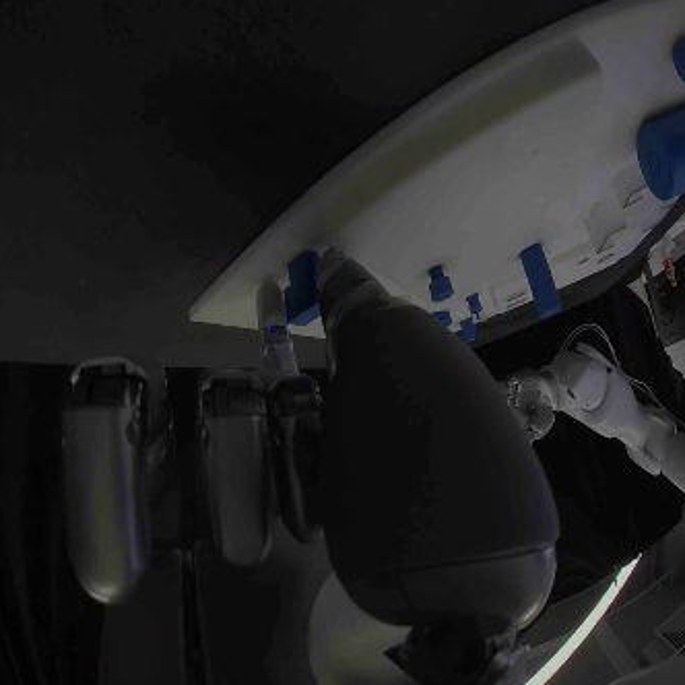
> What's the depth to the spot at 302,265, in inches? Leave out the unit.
5.2
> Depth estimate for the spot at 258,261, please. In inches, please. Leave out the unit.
5.2
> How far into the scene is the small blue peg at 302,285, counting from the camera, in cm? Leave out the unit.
13.0
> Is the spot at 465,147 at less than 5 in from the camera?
Yes.
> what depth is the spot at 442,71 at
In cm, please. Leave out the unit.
7.3
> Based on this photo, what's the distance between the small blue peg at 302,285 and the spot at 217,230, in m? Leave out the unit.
0.046
